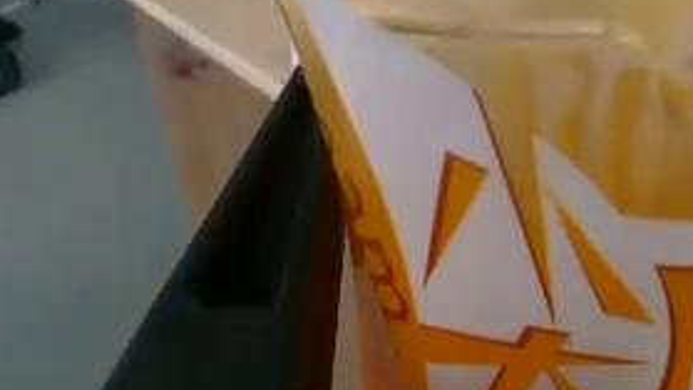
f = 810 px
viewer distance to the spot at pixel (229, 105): 114.0 cm.
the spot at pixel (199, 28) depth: 79.5 cm.
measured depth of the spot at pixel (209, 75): 112.1 cm.
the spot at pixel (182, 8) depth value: 87.6 cm.
